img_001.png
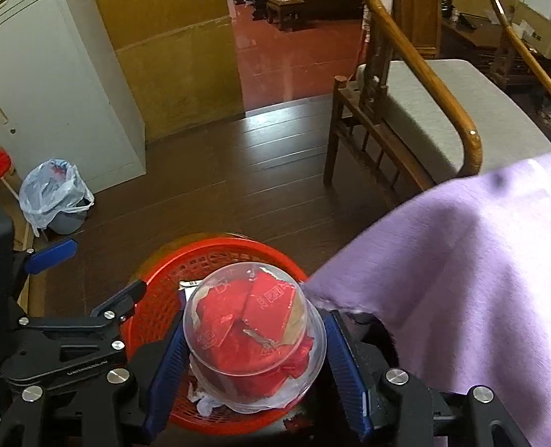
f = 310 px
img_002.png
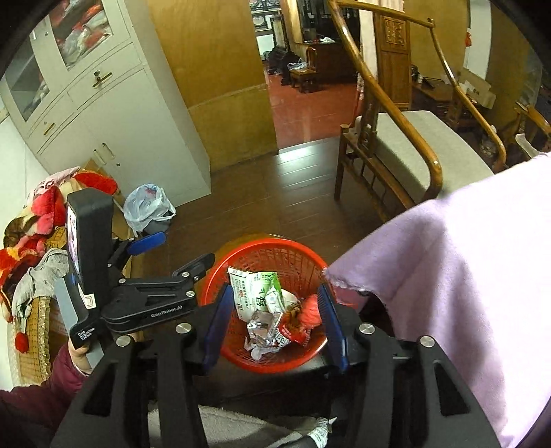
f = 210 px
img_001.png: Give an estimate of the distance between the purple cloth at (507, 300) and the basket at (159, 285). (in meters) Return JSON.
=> {"value_m": 0.325}
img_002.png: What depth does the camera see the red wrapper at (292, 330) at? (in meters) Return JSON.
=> {"value_m": 0.320}
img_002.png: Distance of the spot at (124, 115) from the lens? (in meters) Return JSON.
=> {"value_m": 0.649}
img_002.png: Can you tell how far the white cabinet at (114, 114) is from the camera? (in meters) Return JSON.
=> {"value_m": 0.616}
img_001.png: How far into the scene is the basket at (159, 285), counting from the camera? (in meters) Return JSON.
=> {"value_m": 0.324}
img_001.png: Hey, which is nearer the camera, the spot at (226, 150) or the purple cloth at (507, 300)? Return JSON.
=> {"value": "purple cloth at (507, 300)"}
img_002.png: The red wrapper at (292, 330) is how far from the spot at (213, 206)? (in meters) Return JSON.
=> {"value_m": 1.015}
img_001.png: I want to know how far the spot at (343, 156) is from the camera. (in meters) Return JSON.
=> {"value_m": 1.223}
